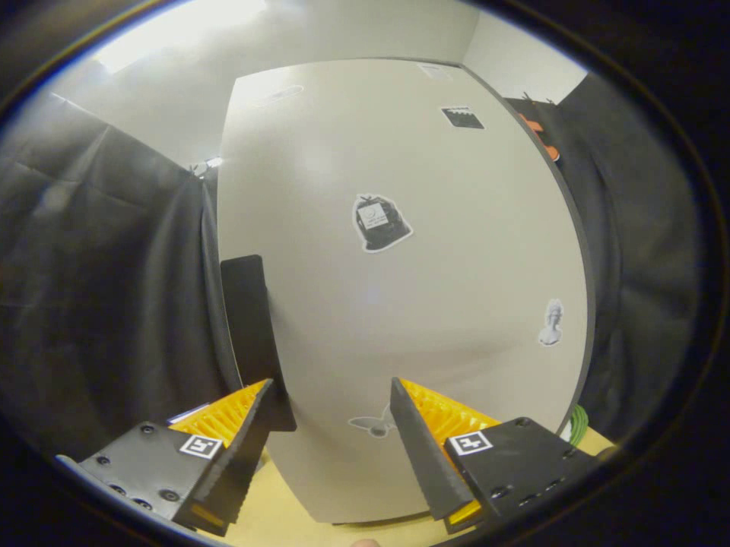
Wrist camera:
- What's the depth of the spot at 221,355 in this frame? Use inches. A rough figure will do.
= 29
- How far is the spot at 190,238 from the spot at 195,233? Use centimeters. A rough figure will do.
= 4
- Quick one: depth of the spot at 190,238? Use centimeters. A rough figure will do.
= 75
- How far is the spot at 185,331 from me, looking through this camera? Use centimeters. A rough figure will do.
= 62
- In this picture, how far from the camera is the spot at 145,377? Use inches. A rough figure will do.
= 16
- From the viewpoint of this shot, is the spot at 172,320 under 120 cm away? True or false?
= true
